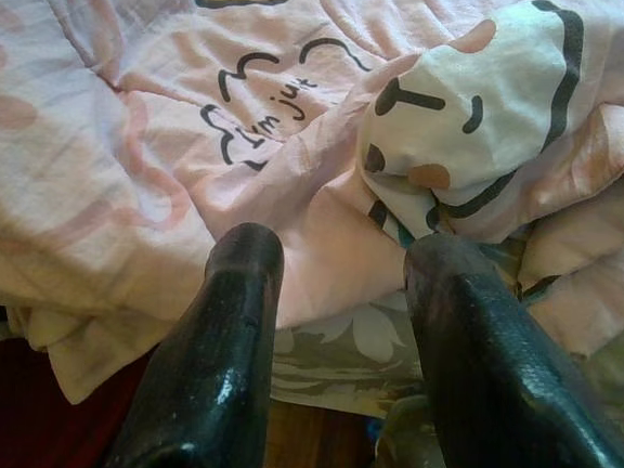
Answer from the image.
How much distance separates the camera from the spot at pixel (246, 216)?
[a] 932 millimeters
[b] 233 millimeters
[c] 1867 millimeters
[d] 466 millimeters
Answer: [b] 233 millimeters
How much distance separates the camera from the spot at pixel (450, 243)?
[a] 194 millimeters
[b] 93 millimeters
Answer: [b] 93 millimeters
How much distance separates the camera from the spot at pixel (444, 29)?
[a] 1576 millimeters
[b] 330 millimeters
[c] 721 millimeters
Answer: [b] 330 millimeters
How much distance separates the camera from the spot at pixel (158, 299)?
[a] 68 millimeters
[b] 119 millimeters
[c] 360 millimeters
[d] 207 millimeters
Answer: [d] 207 millimeters
How much distance separates the camera from the spot at pixel (99, 106)?
[a] 236 millimeters
[b] 152 millimeters
[c] 366 millimeters
[d] 569 millimeters
Answer: [a] 236 millimeters
How much distance separates the camera from the spot at pixel (363, 225)?
[a] 126 millimeters
[b] 242 millimeters
[c] 467 millimeters
[d] 899 millimeters
Answer: [b] 242 millimeters
